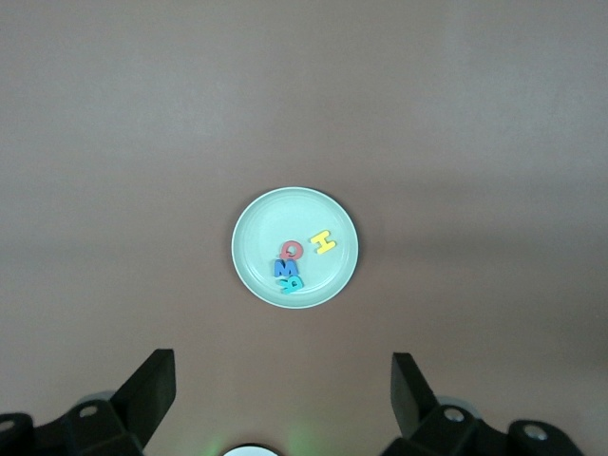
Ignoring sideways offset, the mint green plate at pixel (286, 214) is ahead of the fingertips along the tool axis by 43.2 cm.
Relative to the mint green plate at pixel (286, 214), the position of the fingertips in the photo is lower.
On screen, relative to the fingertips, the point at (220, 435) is lower.
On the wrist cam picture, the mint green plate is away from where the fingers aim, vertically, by 5.3 cm up.
